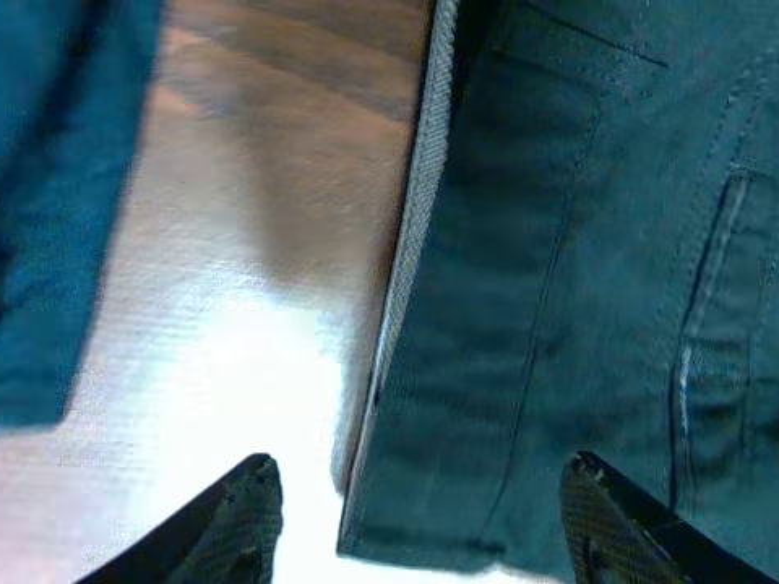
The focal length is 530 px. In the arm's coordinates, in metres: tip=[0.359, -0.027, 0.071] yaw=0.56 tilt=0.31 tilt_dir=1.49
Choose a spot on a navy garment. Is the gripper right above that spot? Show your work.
Navy garment: at (23, 72)
Spot straight below the gripper: (373, 348)
Offset right in the picture ≈ -0.076 m
Offset up in the picture ≈ 0.075 m
Picture right, in the arm's axes = (cos(yaw), sin(yaw)) = (cos(0.56), sin(0.56)) = (0.847, 0.531)
Picture up, in the arm's axes = (-sin(yaw), cos(yaw)) = (-0.531, 0.847)
Move = offset right × picture right + offset up × picture up = -0.076 × (0.847, 0.531) + 0.075 × (-0.531, 0.847) = (-0.104, 0.023) m
Goal = tip + move = (0.359, -0.027) + (-0.104, 0.023) = (0.255, -0.004) m
Distance to move = √((-0.104)² + 0.023²) = 0.107 m
Lined up (within 0.02 m)? 0.107 ≥ 0.02, so no
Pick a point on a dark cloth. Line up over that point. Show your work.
Dark cloth: at (672, 317)
Spot straight below the gripper: (373, 348)
Offset right in the picture ≈ 0.103 m
Offset up in the picture ≈ 0.008 m
Picture right, in the arm's axes = (cos(yaw), sin(yaw)) = (cos(0.56), sin(0.56)) = (0.847, 0.531)
Picture up, in the arm's axes = (-sin(yaw), cos(yaw)) = (-0.531, 0.847)
Move = offset right × picture right + offset up × picture up = 0.103 × (0.847, 0.531) + 0.008 × (-0.531, 0.847) = (0.083, 0.061) m
Goal = tip + move = (0.359, -0.027) + (0.083, 0.061) = (0.442, 0.034) m
Distance to move = √(0.083² + 0.061²) = 0.103 m
Lined up before moving (within 0.02 m)? 0.103 ≥ 0.02, so no
